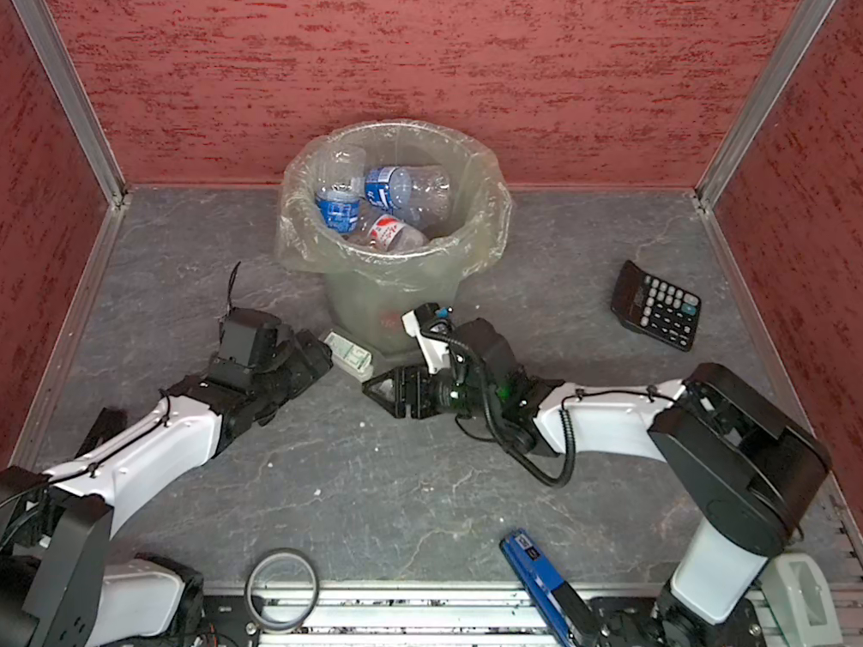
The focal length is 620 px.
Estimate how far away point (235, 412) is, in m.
0.653
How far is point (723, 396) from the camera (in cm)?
51.4
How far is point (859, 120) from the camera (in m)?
0.884
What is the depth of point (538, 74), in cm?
105.8
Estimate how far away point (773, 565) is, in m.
0.767
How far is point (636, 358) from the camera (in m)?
1.006
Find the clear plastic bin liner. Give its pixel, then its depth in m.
(472, 228), 0.801 m
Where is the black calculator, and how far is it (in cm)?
(673, 312), 103.9 cm
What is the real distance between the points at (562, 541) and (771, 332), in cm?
56.3
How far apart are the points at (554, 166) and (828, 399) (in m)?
0.589
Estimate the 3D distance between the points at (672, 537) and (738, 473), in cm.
42.9
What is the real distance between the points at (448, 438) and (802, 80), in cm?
81.1
